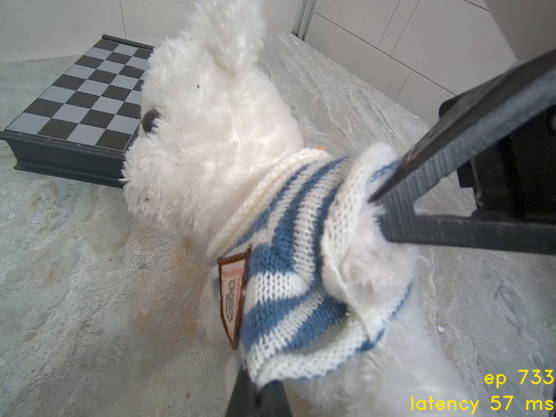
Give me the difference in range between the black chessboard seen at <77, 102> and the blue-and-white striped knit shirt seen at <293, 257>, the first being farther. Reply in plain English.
Roughly 202 millimeters.
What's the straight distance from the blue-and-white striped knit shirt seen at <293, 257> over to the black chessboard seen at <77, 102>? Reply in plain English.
roughly 336 millimeters
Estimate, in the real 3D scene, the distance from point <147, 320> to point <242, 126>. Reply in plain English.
About 167 millimeters.
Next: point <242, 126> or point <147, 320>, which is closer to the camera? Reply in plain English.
Point <242, 126> is in front.
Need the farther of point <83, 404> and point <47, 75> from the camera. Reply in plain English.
Point <47, 75> lies farther out.
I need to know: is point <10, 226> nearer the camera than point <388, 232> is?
No
